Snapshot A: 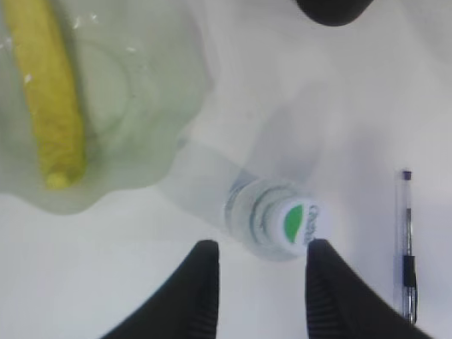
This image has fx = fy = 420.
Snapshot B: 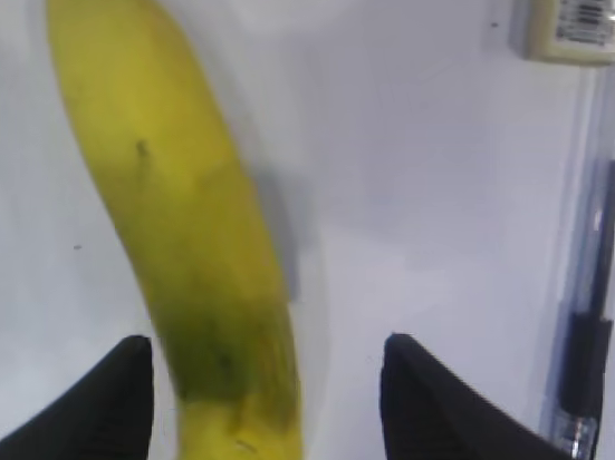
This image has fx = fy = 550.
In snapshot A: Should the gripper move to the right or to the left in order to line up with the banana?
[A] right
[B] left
[B]
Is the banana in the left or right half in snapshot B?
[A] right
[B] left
[B]
